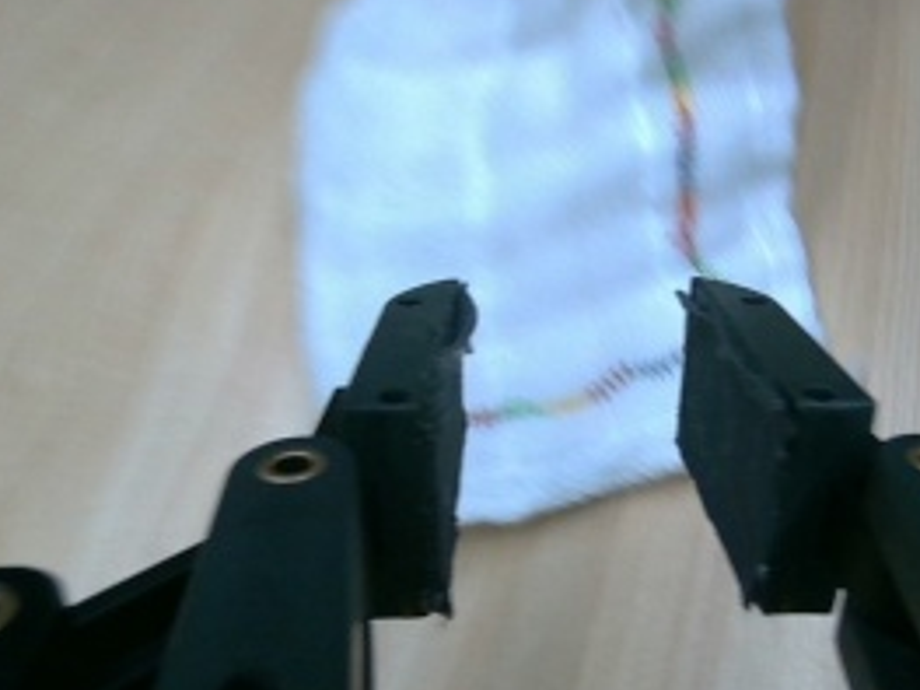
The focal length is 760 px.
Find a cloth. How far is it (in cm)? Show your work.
Location: (547, 145)
Edge pixels: (302, 232), (795, 232)
Size in pixels = 795 - 302 = 493 px
Physical size ~ 15.8 cm
Distance from the camera = focal length * physical size / size in pixels = 760 * 15.8 / 493 = 24.4 cm
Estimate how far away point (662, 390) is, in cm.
20.9
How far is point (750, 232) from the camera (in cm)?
23.4
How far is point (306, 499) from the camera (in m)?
0.07
